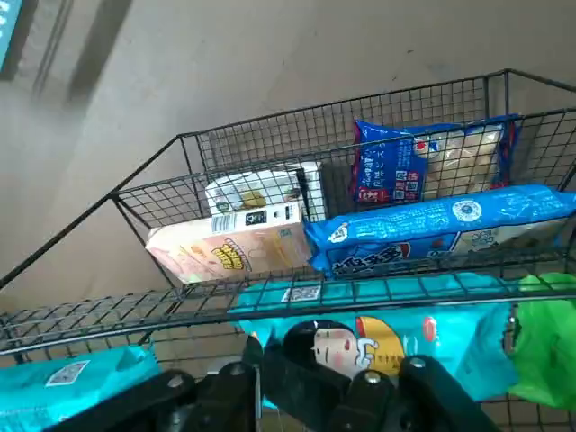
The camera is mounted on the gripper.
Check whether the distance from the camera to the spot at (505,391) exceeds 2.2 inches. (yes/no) Yes.
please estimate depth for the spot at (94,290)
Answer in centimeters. Roughly 62.3 centimeters.
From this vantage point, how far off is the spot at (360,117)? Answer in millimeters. Roughly 472 millimeters.
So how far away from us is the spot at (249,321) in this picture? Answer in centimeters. Roughly 14.3 centimeters.
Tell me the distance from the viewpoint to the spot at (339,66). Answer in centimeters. Roughly 46.2 centimeters.
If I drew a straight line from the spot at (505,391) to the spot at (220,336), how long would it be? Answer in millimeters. Roughly 521 millimeters.
